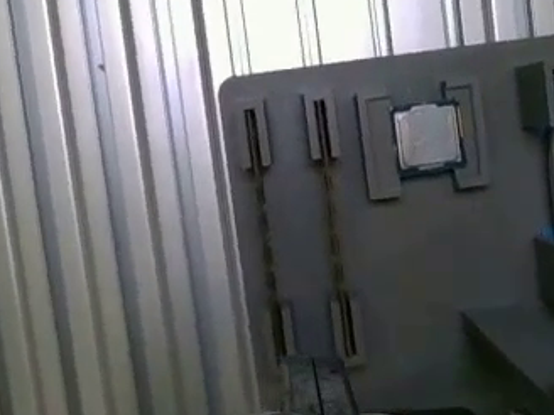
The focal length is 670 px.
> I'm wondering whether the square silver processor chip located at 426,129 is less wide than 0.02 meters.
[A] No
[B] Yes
A
